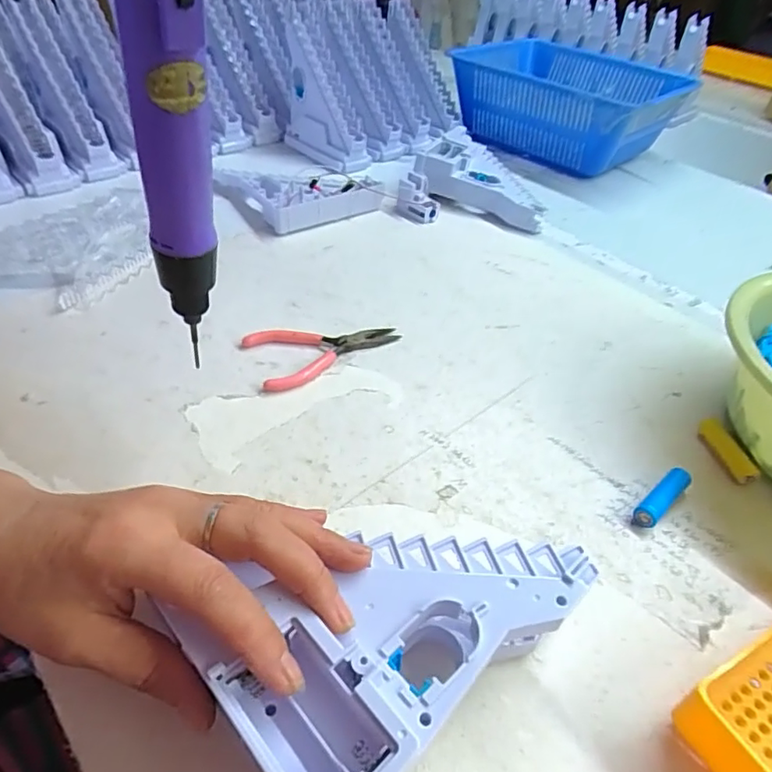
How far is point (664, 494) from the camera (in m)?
0.334
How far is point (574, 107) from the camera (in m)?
0.765
